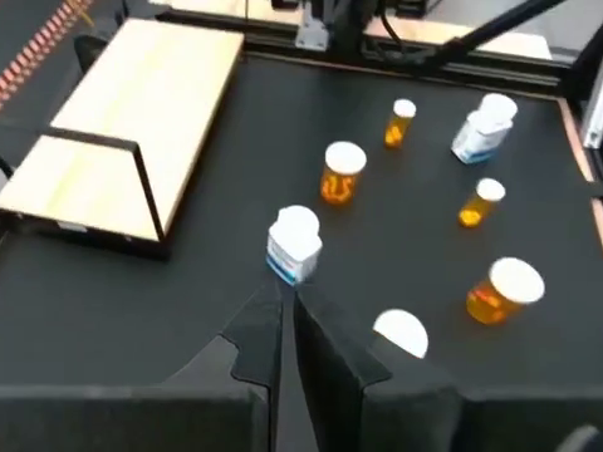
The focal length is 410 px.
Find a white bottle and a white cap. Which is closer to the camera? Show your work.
White bottle: pixel (293, 240), depth ≈ 38.8 cm
White cap: pixel (347, 158), depth ≈ 46.7 cm
Compare the depths: 38.8 < 46.7
Closer to the camera: white bottle
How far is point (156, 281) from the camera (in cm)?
44.7
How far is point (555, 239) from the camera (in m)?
0.487
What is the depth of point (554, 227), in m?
0.496
